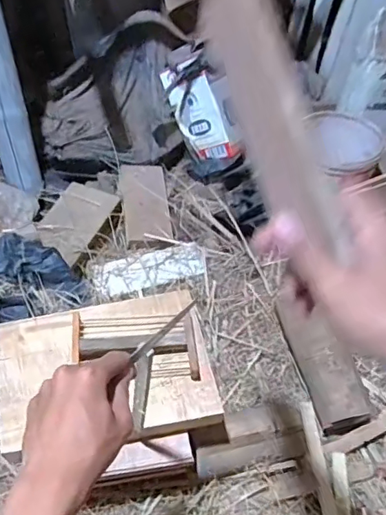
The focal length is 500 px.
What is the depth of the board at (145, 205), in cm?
111.0
